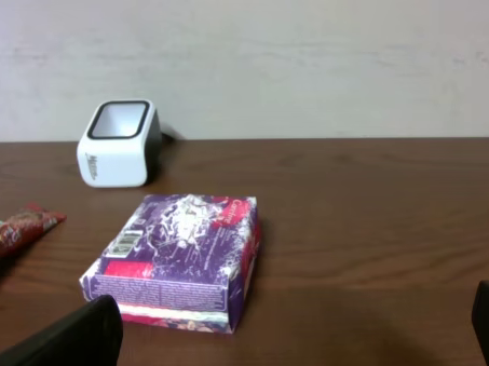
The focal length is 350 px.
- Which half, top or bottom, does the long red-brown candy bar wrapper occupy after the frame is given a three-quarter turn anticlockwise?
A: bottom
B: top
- B
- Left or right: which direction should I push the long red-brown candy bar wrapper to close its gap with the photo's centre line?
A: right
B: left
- A
